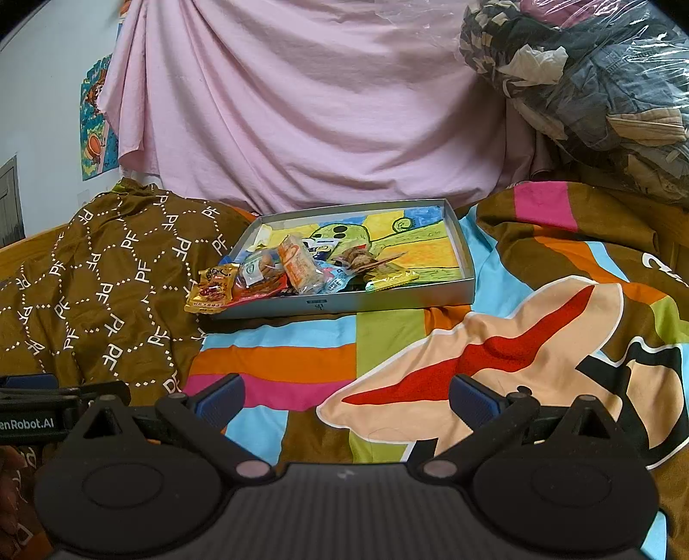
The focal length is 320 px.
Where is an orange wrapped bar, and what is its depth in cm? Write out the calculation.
Position in the image: (299, 269)
Edge pixels: (286, 275), (312, 257)
Apparent span = √((312 − 286)² + (275 − 257)²) = 32 px
Actual span ≈ 4.1 cm
Depth = focal length × actual span / apparent span = 320 × 4.1 / 32 = 41.0 cm
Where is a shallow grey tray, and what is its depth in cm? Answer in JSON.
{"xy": [379, 297], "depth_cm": 35.9}
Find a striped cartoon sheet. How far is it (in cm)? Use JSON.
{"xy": [495, 358], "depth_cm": 29.0}
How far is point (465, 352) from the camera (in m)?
0.31
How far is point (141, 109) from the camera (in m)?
0.53
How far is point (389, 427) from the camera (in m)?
0.26
